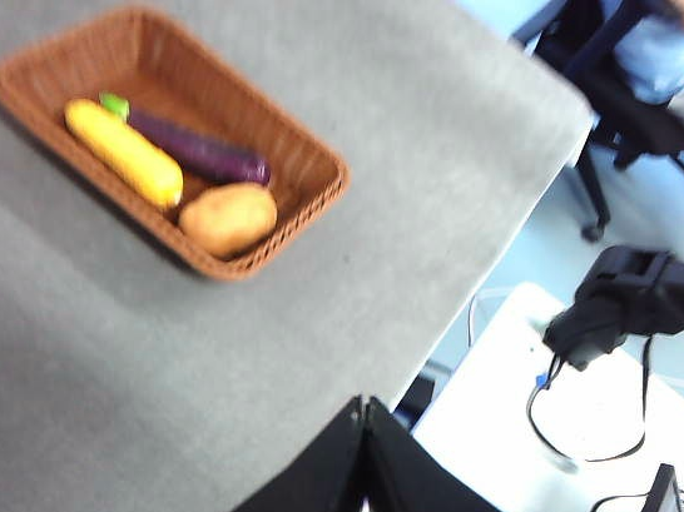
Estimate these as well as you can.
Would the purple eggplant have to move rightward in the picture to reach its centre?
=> yes
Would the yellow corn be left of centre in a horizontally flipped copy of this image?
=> no
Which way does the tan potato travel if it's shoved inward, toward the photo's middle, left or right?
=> right
